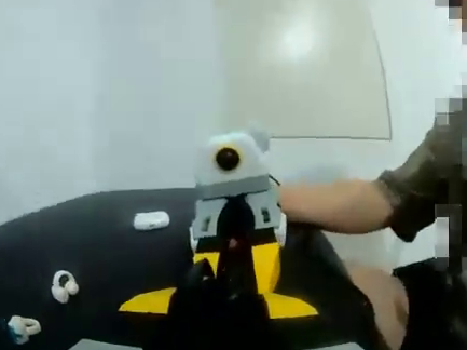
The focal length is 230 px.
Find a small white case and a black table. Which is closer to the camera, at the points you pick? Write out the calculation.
Small white case: at (151, 220), depth ≈ 34.4 cm
Black table: at (105, 245), depth ≈ 27.9 cm
Comparison: 27.9 < 34.4
Closer: black table
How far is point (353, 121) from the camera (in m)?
0.622
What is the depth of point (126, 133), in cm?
74.3
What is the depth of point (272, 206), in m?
0.211
